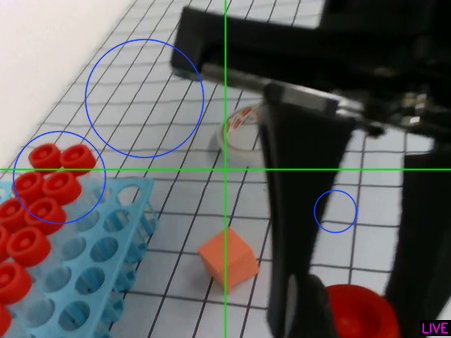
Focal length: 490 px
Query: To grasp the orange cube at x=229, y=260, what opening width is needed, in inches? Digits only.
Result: 1.7
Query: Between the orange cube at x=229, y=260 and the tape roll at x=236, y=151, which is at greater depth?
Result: tape roll
